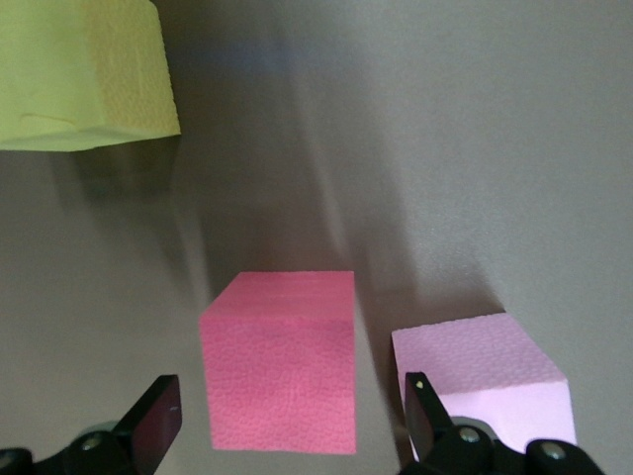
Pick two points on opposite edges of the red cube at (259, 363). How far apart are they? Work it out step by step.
Real span ≈ 5.5 cm
Edges: (204, 364), (355, 362)
Apparent span = √((355 - 204)² + (364 - 362)²) = 151 px
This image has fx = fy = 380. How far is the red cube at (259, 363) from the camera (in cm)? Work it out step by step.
Distance from the camera = focal length × real span / apparent span = 380 × 5.5 / 151 = 13.8 cm
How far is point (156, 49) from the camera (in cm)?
17.5
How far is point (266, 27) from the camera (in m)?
0.175
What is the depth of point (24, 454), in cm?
9.8
